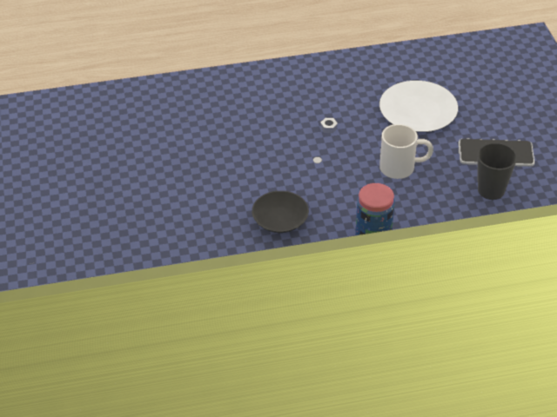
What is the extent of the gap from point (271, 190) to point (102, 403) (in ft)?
2.678

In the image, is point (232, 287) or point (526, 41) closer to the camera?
point (232, 287)

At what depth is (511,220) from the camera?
1.578 metres

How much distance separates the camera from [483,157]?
234.9cm

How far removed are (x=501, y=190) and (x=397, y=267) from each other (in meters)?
0.812

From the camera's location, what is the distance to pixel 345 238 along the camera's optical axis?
1557 mm

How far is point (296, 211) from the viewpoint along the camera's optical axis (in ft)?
7.655

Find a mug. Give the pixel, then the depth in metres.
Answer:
(400, 151), 2.352 metres

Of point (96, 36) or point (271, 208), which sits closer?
point (271, 208)

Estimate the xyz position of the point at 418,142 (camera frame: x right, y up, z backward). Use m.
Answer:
(0.294, 0.139, -2.376)

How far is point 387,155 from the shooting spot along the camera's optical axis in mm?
2374

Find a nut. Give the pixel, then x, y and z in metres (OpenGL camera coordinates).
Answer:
(331, 126), at (0.117, 0.183, -2.503)

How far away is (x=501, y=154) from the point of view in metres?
2.348

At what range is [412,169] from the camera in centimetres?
241.2

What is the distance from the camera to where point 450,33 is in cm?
424.9

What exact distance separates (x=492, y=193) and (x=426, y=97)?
1.138ft

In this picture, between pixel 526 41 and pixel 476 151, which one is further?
pixel 526 41

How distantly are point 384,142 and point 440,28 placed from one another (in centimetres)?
202.6

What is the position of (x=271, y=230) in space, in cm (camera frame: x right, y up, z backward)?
(-1.5, -4.5, -226.8)
